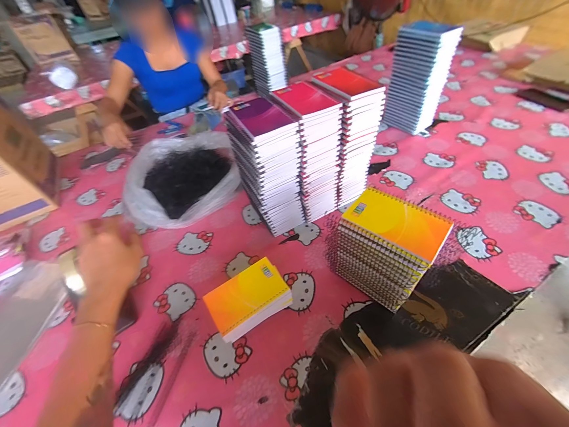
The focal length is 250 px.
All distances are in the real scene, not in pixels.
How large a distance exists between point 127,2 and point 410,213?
1.323 meters

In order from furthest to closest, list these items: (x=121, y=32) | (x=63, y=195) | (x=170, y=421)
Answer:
(x=121, y=32) > (x=63, y=195) > (x=170, y=421)

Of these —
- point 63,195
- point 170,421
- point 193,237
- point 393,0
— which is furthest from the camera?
point 393,0

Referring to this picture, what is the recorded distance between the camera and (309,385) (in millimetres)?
402

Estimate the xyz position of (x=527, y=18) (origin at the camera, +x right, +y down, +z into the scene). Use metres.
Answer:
(1.272, -1.019, 1.287)

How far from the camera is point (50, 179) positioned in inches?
33.07

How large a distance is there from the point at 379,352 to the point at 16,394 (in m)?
0.648

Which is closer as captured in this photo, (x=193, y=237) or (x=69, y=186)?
(x=193, y=237)

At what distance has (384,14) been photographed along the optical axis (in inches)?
71.43

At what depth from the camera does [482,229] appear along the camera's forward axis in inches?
22.41

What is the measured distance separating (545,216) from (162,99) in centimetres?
153.8

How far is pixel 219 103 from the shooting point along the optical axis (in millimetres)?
1066

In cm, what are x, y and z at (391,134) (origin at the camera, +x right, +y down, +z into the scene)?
(37.0, -27.4, 85.1)

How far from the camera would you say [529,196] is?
0.656 metres

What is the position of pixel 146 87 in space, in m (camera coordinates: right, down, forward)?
(-0.679, -0.617, 1.206)

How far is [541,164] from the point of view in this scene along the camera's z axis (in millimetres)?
688

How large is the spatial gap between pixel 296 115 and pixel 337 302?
35.8cm

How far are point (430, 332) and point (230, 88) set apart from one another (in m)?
2.410

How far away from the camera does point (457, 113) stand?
910 millimetres

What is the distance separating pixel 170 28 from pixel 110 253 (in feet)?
3.693

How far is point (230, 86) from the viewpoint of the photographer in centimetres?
226.2

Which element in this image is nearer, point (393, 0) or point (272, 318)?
point (272, 318)

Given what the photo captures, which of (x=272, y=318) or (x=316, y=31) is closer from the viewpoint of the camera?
(x=272, y=318)
